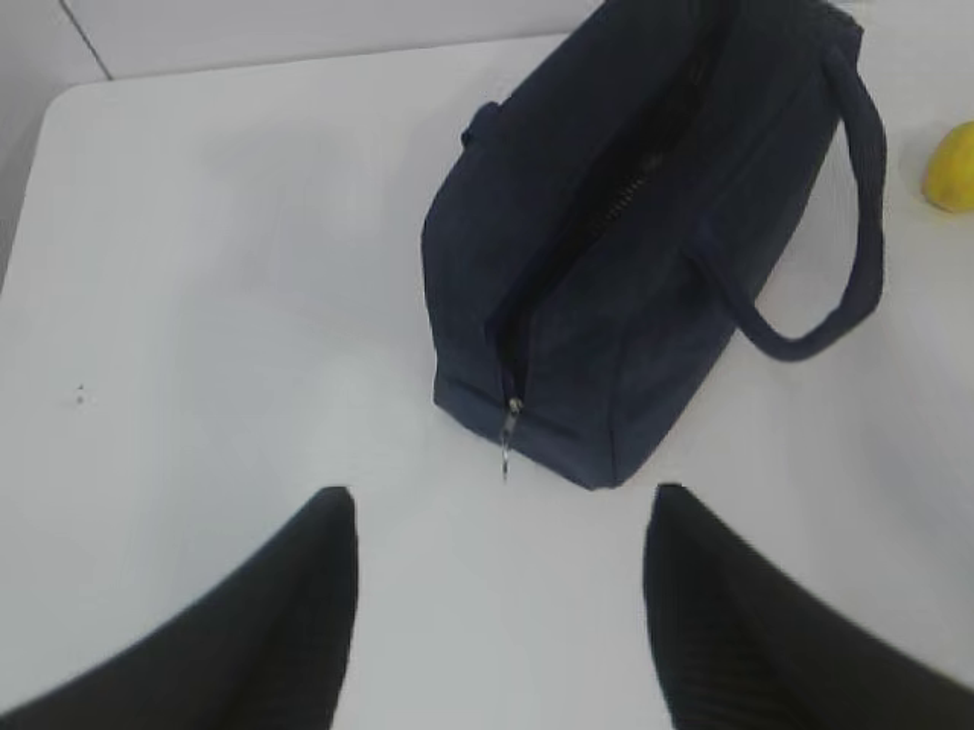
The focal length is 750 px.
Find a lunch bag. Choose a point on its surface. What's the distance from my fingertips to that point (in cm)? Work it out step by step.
Where the fingertips would meet: at (501, 537), depth ≈ 12.0 cm
Lunch bag: at (617, 212), depth ≈ 31.5 cm
Ahead = object depth - fingertip depth = 31.5 - 12.0 = 19.5 cm
Right of the fingertips ≈ 5.2 cm
Down from the fingertips ≈ -8.6 cm
Total distance = sqrt(ahead^2 + right^2 + down^2) = sqrt(19.5^2 + 5.2^2 + (-8.6)^2) = 21.9 cm
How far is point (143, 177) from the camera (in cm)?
56.3
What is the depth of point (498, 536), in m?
0.42
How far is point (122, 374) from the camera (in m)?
0.48
